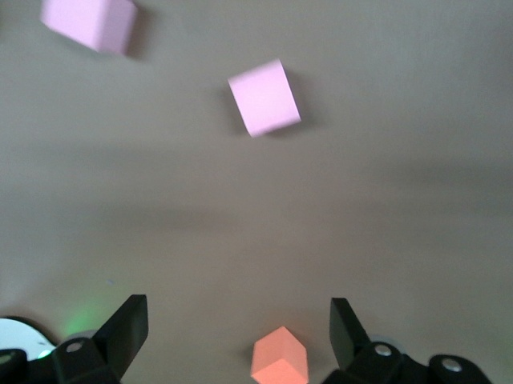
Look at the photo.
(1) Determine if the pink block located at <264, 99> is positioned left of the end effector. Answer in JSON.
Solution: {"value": false}
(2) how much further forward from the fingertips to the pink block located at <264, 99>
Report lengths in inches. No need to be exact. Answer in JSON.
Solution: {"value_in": 7}
